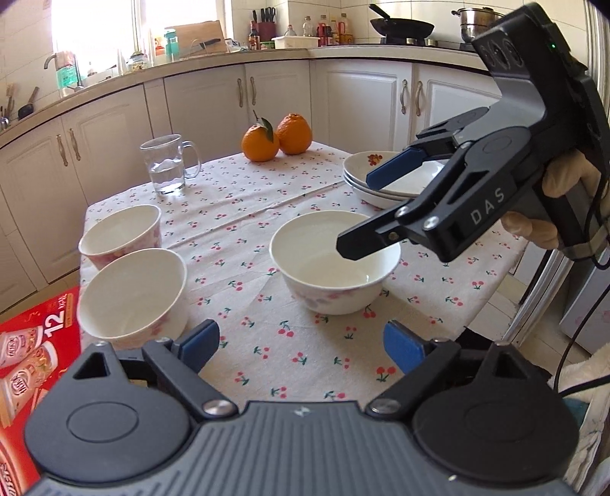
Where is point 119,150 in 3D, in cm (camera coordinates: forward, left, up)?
(93.6, 75.0, 43.7)

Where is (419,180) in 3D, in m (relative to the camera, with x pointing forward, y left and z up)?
(0.428, -0.194, 0.125)

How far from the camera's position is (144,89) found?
865mm

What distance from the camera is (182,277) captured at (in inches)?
8.85

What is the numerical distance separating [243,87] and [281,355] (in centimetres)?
127.4

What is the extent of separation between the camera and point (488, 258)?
11.52 inches

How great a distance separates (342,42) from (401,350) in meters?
1.91

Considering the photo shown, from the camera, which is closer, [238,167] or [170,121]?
[238,167]

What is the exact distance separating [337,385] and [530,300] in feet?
2.54

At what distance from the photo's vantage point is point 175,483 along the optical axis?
0.106 feet

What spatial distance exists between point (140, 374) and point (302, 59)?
153.0 cm

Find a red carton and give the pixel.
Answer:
(27,359)

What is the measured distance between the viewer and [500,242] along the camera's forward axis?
317 mm

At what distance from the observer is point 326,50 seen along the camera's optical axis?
106.3 centimetres

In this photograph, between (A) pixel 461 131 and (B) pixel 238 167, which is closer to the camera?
(A) pixel 461 131

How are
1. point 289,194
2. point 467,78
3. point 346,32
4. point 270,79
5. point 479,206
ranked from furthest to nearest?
point 346,32, point 270,79, point 467,78, point 289,194, point 479,206

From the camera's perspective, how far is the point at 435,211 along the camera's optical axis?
0.377 feet

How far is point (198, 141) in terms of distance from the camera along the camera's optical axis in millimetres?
1141
